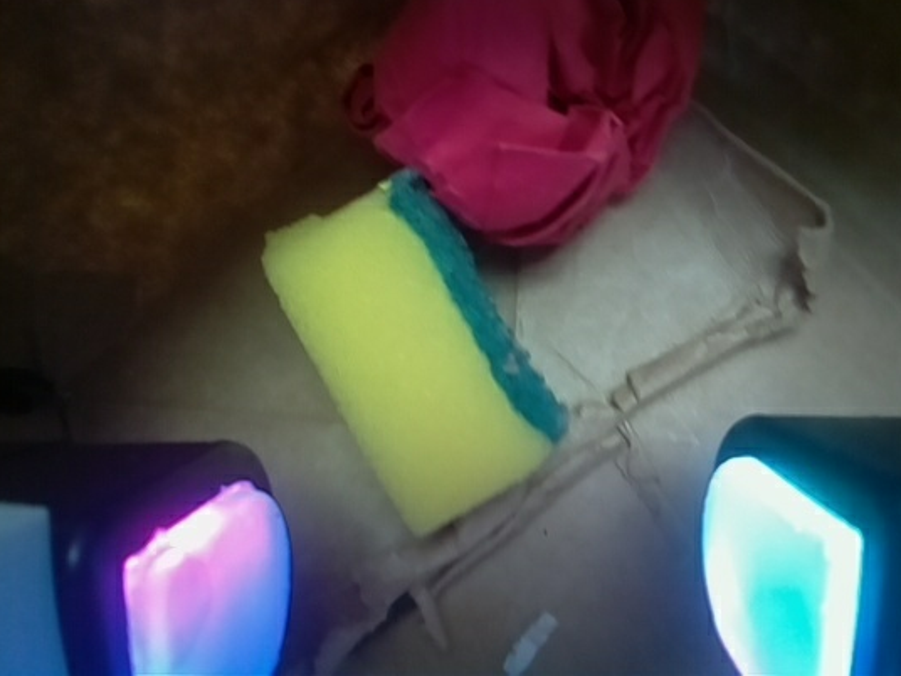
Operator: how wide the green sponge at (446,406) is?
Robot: 1.1 inches
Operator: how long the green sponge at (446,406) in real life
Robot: 1.9 inches
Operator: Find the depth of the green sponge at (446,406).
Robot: 3.2 inches
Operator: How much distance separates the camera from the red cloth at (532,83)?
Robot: 3.1 inches
